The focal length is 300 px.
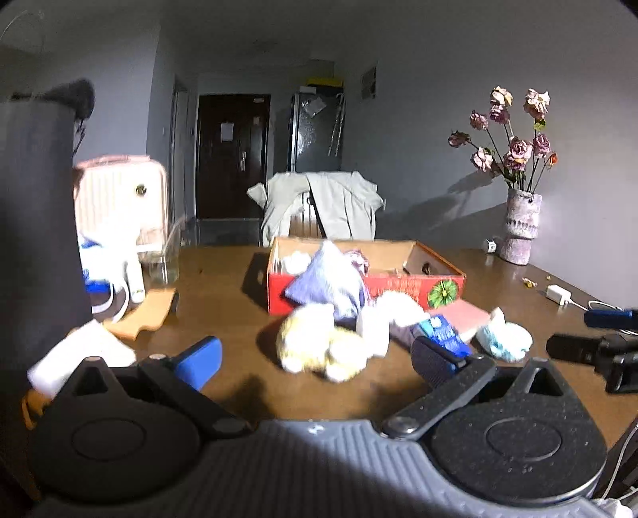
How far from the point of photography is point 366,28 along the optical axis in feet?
7.085

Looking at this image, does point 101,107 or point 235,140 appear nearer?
point 101,107

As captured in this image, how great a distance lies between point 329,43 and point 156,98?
7.499 feet

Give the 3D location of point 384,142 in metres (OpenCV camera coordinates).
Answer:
(0.512, -0.950, 2.114)

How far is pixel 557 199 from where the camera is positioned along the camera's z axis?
719 millimetres

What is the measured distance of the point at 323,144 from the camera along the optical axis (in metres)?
3.204

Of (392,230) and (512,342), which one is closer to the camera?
(512,342)

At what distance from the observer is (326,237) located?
1.356m

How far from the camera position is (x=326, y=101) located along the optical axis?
297.4cm

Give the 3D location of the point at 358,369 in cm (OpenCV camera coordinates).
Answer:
(4.7, 11.8, 32.3)

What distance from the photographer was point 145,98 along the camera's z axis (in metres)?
2.156

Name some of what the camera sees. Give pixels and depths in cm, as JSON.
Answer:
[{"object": "brown wooden tabletop", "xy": [223, 303], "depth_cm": 48.7}, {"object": "tall fridge", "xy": [317, 131], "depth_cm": 313.5}, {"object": "dark door", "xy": [233, 155], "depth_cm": 462.3}, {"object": "pale jacket", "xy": [323, 207], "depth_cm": 135.0}, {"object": "lilac pouch", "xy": [327, 278], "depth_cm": 41.4}, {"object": "pink suitcase", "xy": [122, 195], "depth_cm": 53.4}]

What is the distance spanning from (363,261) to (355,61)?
2.864m

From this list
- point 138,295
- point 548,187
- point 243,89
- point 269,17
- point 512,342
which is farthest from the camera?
point 243,89

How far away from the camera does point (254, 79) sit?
13.802 ft

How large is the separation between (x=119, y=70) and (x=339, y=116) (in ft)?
8.069

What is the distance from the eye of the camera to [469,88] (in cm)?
109.0

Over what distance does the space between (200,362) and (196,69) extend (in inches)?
200.91
